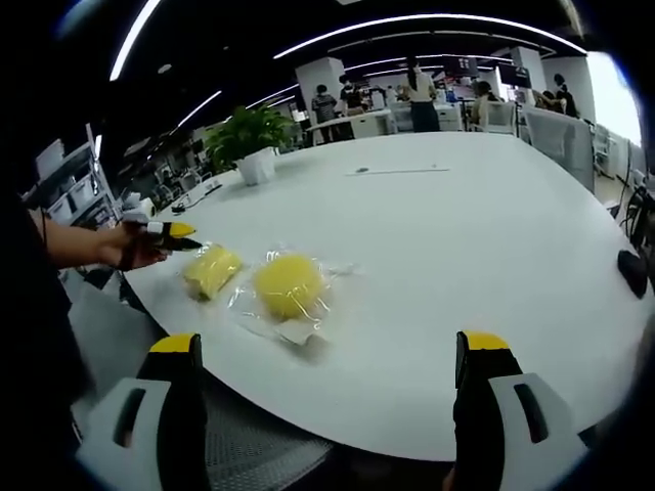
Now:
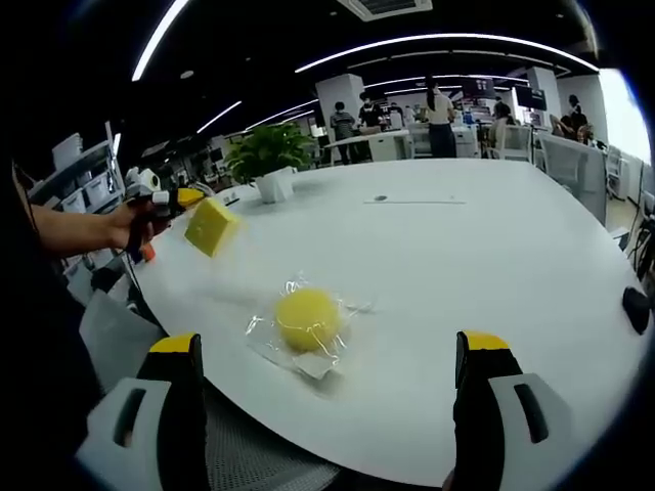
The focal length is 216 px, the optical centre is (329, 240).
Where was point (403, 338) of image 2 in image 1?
[389, 297]
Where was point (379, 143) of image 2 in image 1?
[361, 123]
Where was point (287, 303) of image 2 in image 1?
[266, 269]
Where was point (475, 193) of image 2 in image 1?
[457, 161]
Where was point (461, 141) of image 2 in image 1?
[444, 119]
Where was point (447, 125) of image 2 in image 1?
[430, 103]
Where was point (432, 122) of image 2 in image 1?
[414, 100]
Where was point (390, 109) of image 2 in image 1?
[372, 91]
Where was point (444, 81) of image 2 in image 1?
[426, 61]
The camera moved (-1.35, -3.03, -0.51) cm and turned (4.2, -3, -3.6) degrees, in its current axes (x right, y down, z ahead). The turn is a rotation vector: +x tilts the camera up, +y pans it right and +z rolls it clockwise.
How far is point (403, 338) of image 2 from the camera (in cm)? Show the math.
Same point in image 1: (389, 297)
Lens distortion: too large to triangulate
Estimated depth ≈ 22.6 cm
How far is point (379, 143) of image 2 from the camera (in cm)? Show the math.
Same point in image 1: (361, 123)
Lens distortion: too large to triangulate
Estimated depth ≈ 293.3 cm
